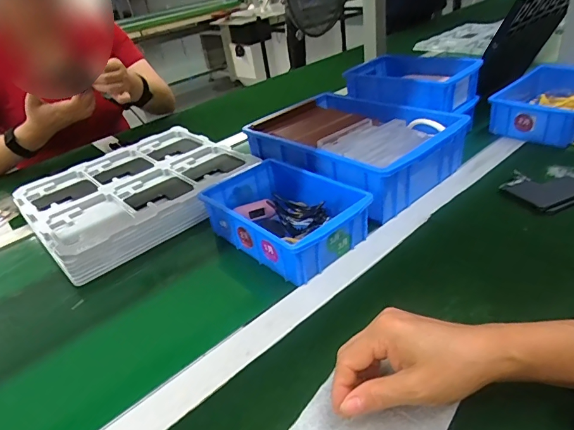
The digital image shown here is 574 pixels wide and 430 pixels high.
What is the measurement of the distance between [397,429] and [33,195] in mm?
627

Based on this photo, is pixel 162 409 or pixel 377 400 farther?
pixel 162 409

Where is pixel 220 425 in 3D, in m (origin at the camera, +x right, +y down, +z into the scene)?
(-0.053, 0.168, 0.330)

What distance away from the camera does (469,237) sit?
49.1 centimetres

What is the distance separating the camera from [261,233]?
45.9cm

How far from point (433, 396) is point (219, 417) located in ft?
0.553

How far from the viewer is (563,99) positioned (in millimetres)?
841

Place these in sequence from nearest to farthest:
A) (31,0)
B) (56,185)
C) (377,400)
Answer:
(377,400), (56,185), (31,0)

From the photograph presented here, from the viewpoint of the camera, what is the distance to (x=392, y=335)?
29.1 cm

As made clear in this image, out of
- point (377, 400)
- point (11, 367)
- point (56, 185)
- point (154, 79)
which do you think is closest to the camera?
point (377, 400)

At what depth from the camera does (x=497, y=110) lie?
70.3 cm

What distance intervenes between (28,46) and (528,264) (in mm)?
981

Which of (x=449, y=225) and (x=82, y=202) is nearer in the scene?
(x=449, y=225)

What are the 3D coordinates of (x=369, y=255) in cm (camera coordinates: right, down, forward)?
(10.0, 4.8, 49.8)

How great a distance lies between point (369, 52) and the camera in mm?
1051

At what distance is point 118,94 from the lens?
0.782 m

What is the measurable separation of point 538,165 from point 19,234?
2.629 feet

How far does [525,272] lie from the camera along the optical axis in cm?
44.2

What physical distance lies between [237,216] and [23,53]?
69.8 cm

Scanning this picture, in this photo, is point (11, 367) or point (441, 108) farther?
point (441, 108)

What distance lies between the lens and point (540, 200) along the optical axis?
54.6cm

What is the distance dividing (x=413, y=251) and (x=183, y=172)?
1.260 feet

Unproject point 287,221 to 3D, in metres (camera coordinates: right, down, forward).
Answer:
(0.001, 0.008, 0.550)
